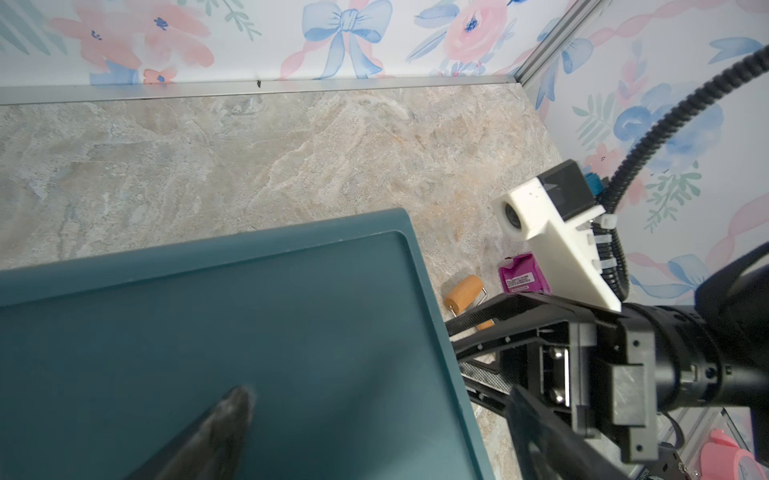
Approach-axis distance from fingertips to the wooden roller at 466,292, please. Answer in cm. Roughly is fine. -> roughly 24 cm
Would you say the wooden roller at 466,292 is left or right of the gripper? -> right
